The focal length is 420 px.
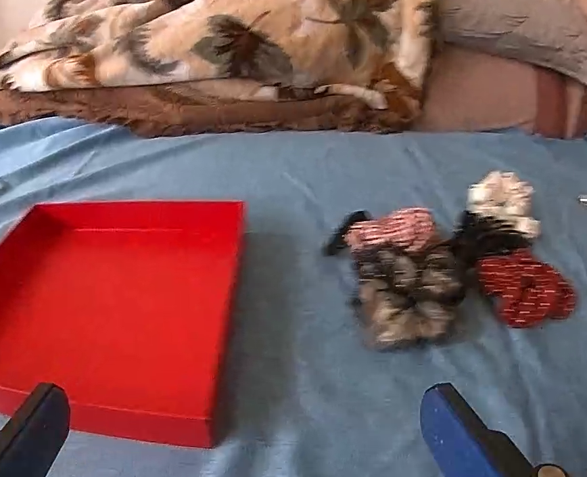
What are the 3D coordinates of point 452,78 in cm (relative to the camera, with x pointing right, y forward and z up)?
(28.3, 65.6, 28.1)

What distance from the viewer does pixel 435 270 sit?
0.298 meters

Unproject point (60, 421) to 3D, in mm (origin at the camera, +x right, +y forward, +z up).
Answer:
(-62, 91, -49)

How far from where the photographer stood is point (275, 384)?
266mm

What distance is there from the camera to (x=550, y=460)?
0.674 feet

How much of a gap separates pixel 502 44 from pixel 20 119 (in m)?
0.910

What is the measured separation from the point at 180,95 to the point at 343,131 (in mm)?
268

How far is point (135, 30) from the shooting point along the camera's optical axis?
59.5 centimetres

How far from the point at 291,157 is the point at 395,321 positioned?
32.8cm

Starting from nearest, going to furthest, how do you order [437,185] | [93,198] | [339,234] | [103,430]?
[103,430]
[339,234]
[93,198]
[437,185]

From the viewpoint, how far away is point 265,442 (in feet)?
0.744

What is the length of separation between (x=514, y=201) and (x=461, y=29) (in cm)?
35.9

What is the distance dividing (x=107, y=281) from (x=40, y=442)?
0.283 m

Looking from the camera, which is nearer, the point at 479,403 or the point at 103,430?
the point at 103,430

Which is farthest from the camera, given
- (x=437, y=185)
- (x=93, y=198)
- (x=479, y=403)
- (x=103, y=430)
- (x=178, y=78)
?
(x=178, y=78)

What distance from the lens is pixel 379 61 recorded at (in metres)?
0.628

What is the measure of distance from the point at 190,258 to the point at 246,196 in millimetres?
127

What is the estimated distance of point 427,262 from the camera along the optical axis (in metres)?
0.306

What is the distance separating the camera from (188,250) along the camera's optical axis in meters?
0.384

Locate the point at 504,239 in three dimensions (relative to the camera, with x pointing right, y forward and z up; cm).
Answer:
(20.5, 36.7, 0.1)

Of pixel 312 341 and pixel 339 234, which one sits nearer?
pixel 312 341

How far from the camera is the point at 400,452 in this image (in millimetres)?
222

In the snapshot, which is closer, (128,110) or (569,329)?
(569,329)
